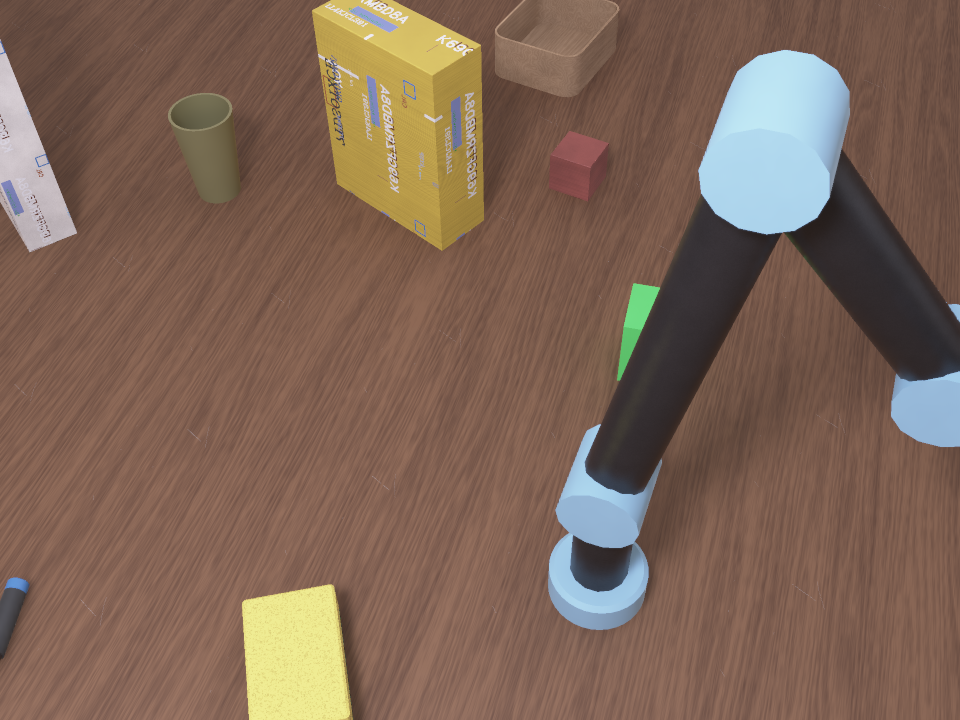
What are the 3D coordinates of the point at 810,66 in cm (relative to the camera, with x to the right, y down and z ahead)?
(15.6, -13.8, 50.9)

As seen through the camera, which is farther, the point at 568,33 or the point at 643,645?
the point at 568,33

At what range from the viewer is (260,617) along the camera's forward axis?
0.83m

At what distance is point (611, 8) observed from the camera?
1.37 m

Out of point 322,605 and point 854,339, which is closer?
point 322,605

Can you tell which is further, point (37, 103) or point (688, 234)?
point (37, 103)

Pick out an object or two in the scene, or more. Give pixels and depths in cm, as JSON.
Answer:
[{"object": "box", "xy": [404, 115], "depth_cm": 105.3}, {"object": "bin", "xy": [558, 36], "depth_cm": 141.0}]

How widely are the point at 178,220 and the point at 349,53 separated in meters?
0.28

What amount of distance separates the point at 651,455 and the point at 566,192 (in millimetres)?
562

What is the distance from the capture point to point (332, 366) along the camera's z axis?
1045 millimetres

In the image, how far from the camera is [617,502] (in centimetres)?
73.2

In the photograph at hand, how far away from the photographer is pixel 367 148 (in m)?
1.14

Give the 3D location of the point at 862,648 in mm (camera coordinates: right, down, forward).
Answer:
(299, 225, 845)

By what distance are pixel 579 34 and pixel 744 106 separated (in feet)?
3.17

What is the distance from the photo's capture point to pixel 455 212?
3.707 feet

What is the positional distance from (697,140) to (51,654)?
2.865ft

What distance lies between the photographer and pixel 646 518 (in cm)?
92.6

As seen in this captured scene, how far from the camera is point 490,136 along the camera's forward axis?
4.194 feet
